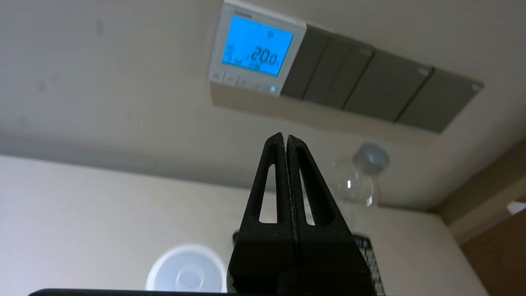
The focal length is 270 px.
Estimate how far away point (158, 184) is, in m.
0.397
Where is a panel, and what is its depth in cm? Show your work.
Location: (256, 49)
Endpoints: (215, 39), (294, 58)
Size in the image = √((294 − 215)² + (58 − 39)²) = 81 px
Real size ≈ 8.7 cm
Distance = focal length × real size / size in the image = 270 × 8.7 / 81 = 29.0 cm
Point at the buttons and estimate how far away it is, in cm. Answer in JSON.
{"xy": [247, 82], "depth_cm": 31.0}
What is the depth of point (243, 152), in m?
0.411
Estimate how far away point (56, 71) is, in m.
0.304
